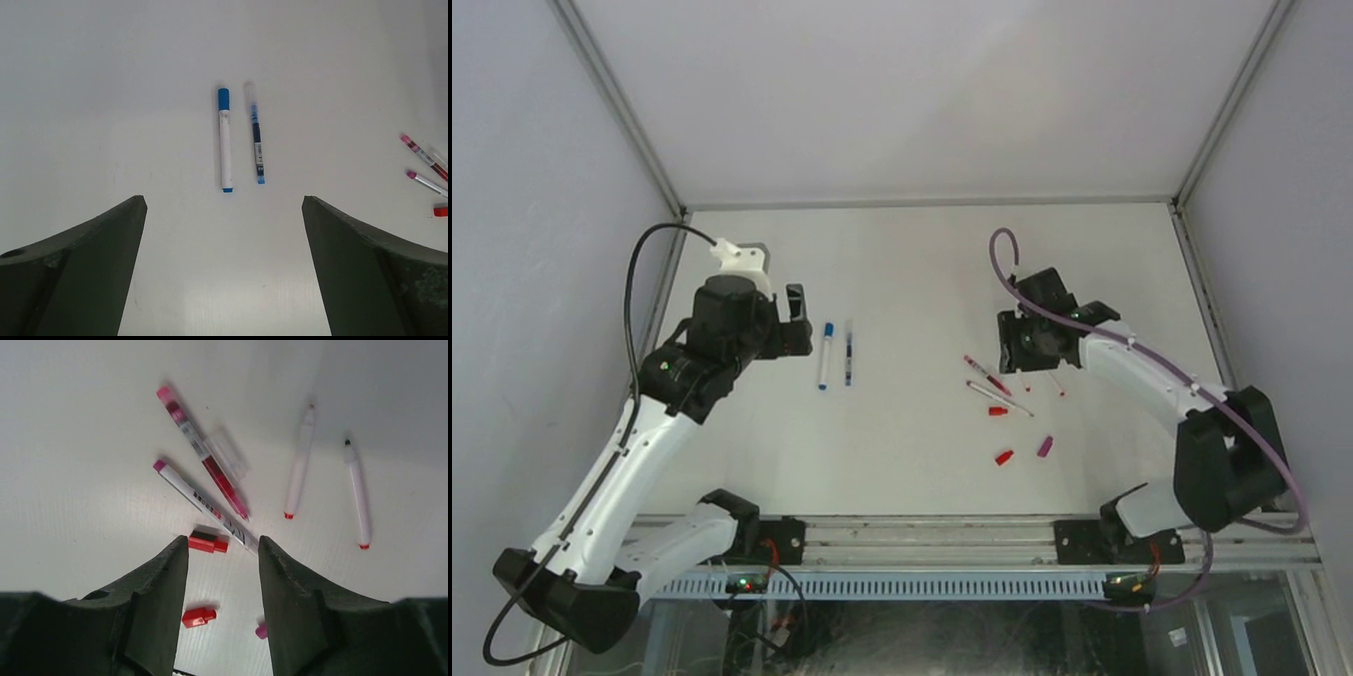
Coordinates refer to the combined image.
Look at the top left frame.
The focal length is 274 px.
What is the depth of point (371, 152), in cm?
40.2
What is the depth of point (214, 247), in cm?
36.9
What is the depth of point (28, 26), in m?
0.375
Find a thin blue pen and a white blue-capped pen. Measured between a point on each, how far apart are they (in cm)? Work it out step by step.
Thin blue pen: at (257, 136), depth ~ 38.3 cm
White blue-capped pen: at (224, 139), depth ~ 37.5 cm
Offset in the image plane ~ 4.5 cm
Depth offset = 38.3 - 37.5 = 0.8 cm
Straight-line distance = sqrt(offset in the image plane**2 + depth offset**2) = sqrt(4.5**2 + 0.8**2) = 4.6 cm
